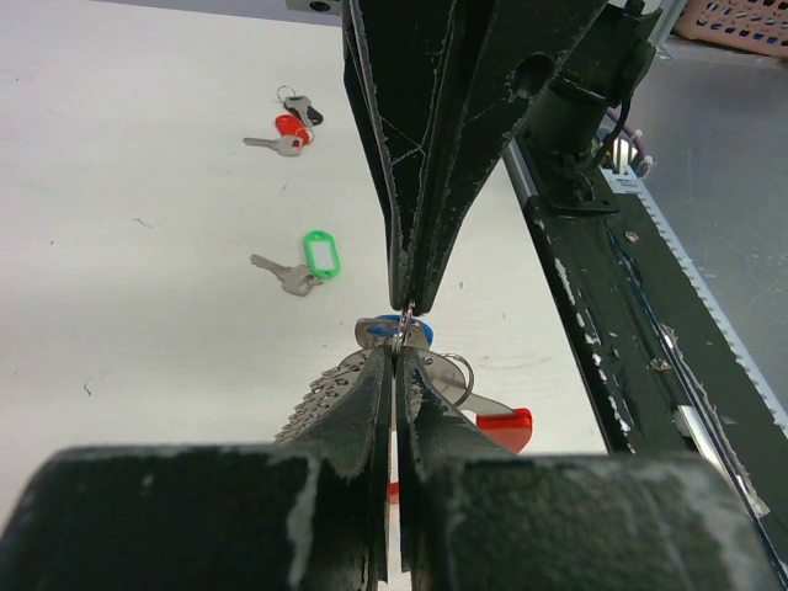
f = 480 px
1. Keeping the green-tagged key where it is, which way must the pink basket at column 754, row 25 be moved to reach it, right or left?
left
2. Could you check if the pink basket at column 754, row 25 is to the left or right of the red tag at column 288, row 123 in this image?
right
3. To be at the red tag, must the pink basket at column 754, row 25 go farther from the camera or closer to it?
closer
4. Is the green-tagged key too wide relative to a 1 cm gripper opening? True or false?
True.
